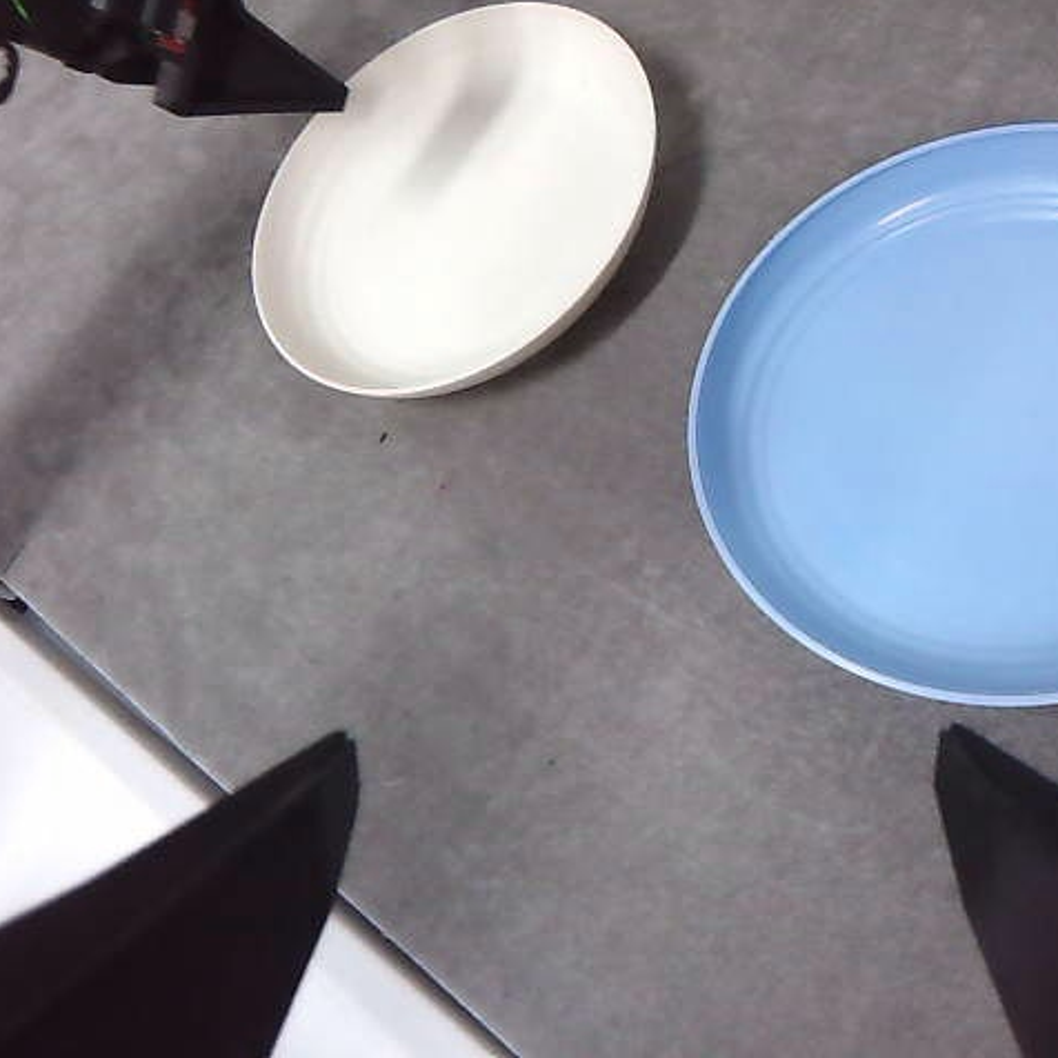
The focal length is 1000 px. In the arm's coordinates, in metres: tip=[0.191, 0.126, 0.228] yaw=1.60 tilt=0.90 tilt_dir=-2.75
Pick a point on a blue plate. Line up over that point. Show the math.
Blue plate: pixel (1016, 412)
Where the gripper would land: (926, 909)
Gap right in the image ~ 0.047 m
Gap up in the image ~ 0.152 m
Image right, in the arm's axes = (cos(yaw), sin(yaw)) = (cos(1.60), sin(1.60)) = (-0.029, 1.000)
Image up, in the arm's axes = (-sin(yaw), cos(yaw)) = (-1.000, -0.029)
Move = gap right * image right + gap up * image up = 0.047 * (-0.029, 1.000) + 0.152 * (-1.000, -0.029) = (-0.153, 0.043) m
Goal = tip + move = (0.191, 0.126) + (-0.153, 0.043) = (0.038, 0.169) m
Distance to move = sqrt((-0.153)**2 + 0.043**2) = 0.159 m
Lined up before moving (within 0.02 m)? 0.159 >= 0.02, so no
